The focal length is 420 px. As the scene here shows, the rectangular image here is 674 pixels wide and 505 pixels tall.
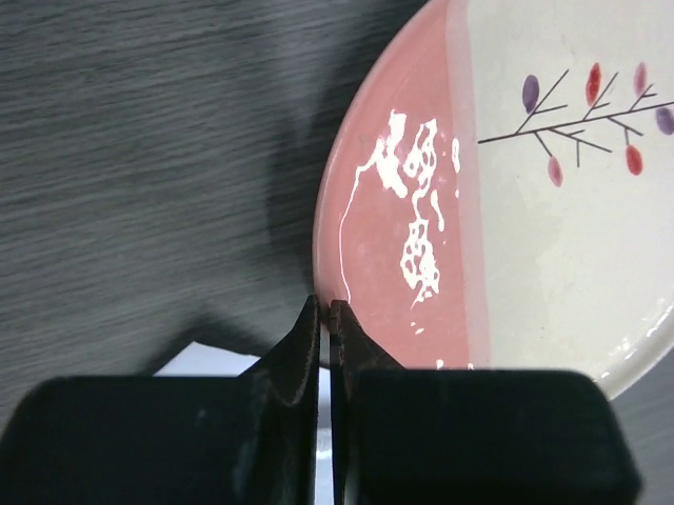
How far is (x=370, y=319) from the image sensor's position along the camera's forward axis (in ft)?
0.55

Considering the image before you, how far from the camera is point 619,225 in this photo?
0.18 metres

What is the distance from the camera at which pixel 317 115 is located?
0.486 ft

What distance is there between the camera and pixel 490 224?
16.9cm

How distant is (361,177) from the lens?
0.15m

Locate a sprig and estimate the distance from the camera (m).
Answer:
[530, 95], 0.153 m

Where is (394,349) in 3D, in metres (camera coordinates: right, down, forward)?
(0.024, 0.040, 0.176)

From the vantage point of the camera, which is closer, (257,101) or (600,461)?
(600,461)

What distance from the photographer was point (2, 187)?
13.4cm

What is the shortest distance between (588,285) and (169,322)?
0.614 feet

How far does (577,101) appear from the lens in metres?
0.16

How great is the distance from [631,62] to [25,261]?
0.772 ft

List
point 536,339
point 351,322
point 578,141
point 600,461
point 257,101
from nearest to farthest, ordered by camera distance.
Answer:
point 600,461 < point 351,322 < point 257,101 < point 578,141 < point 536,339

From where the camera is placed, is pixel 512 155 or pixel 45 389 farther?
pixel 512 155

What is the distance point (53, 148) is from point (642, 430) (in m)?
0.34

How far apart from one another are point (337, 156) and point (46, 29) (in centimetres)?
9.6

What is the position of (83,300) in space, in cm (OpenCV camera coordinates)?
(-9.5, 1.7, 15.3)

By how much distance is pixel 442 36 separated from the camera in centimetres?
14.0
